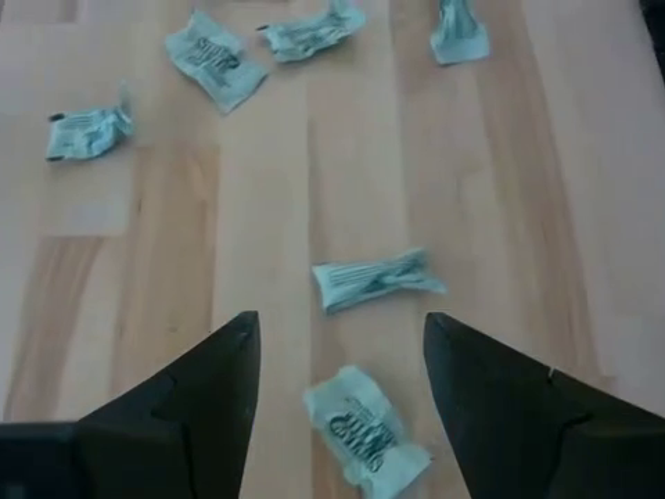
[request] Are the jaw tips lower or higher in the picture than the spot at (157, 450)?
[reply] Higher.
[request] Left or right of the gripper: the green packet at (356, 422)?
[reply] Right.
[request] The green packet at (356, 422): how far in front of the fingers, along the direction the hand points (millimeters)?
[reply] ~48mm.
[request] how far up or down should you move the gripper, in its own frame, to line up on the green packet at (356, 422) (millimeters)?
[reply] Down: 68mm.
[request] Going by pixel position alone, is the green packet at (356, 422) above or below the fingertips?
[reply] Below.
